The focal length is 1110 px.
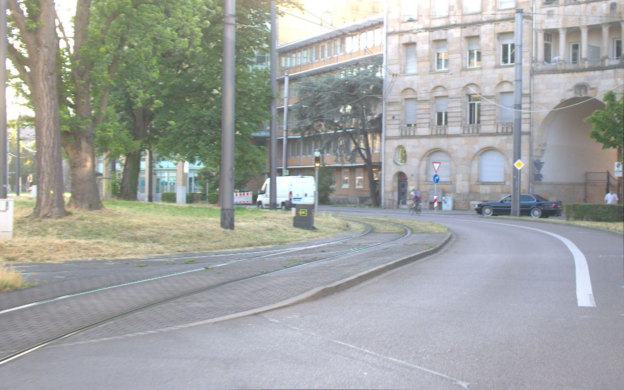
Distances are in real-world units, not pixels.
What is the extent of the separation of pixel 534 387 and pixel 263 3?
1998 inches

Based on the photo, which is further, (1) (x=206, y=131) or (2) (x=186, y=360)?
(1) (x=206, y=131)

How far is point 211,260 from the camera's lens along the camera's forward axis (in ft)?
79.9

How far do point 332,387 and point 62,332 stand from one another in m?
4.28

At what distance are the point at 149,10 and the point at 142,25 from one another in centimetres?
227

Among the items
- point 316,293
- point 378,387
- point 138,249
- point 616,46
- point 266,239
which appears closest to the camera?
point 378,387

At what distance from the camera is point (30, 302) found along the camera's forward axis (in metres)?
15.2

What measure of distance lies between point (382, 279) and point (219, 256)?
6617 mm

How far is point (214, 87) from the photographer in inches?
2331

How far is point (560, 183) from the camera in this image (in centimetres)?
7857

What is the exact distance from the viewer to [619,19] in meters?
73.6

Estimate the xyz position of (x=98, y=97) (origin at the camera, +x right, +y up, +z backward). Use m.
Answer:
(-6.82, 2.98, -35.95)

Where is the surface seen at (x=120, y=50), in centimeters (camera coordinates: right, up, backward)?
(-592, 437, -3484)

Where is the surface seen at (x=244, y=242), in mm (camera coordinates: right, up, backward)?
(-1688, -1313, -28584)

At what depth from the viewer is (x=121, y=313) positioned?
13.9 m

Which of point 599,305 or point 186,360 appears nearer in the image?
point 186,360

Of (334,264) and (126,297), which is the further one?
(334,264)

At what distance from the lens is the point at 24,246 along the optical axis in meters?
24.0

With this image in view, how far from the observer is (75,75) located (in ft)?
115

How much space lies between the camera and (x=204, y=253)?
85.4 ft

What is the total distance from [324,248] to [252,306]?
1510cm

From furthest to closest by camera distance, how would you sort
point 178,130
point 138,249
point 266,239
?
point 178,130, point 266,239, point 138,249

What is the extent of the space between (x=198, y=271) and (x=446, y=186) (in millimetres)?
49911
